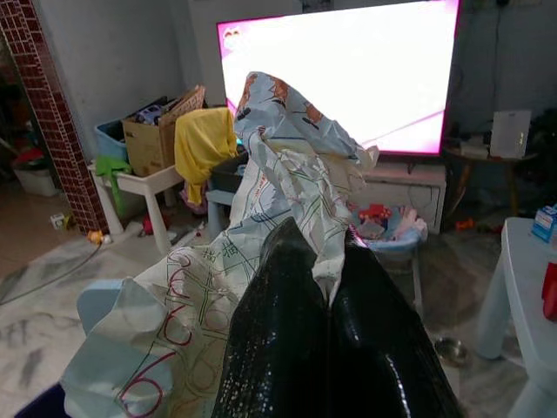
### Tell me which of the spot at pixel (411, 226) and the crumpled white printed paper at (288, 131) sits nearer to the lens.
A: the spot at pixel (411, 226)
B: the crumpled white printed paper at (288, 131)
B

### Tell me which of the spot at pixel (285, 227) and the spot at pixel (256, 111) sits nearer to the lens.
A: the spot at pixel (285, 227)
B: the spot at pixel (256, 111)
A

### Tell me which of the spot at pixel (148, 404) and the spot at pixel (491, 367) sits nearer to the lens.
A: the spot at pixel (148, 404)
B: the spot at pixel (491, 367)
A

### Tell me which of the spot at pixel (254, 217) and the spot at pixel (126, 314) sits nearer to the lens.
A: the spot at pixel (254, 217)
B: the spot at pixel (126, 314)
B

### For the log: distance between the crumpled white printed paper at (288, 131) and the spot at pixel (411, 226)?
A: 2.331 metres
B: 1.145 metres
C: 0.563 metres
B

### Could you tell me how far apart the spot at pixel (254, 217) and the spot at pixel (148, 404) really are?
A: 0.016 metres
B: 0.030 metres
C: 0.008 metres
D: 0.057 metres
D

